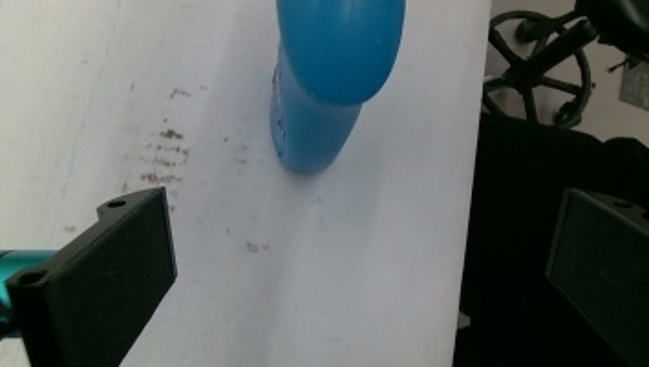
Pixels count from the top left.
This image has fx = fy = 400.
Measured in 3D, the distance from the point at (x=353, y=44) to the point at (x=408, y=176) is 18.2 centimeters.
When the point at (x=353, y=44) and the point at (x=443, y=141) are compared by distance to the camera, the closer is the point at (x=353, y=44).
The camera sees the point at (x=320, y=170) at a depth of 28.9 centimeters.
